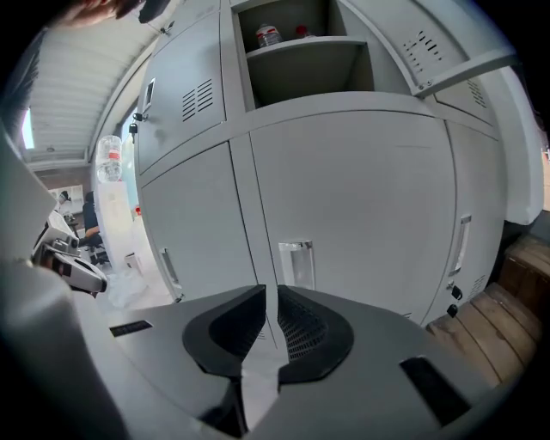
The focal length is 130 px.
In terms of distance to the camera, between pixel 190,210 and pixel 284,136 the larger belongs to pixel 190,210.
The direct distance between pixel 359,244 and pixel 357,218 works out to 34 mm.
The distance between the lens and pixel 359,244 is 144 mm.
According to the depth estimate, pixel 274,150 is 143 mm from the camera.
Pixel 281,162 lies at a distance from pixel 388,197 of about 134 mm.
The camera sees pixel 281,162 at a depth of 144 mm.
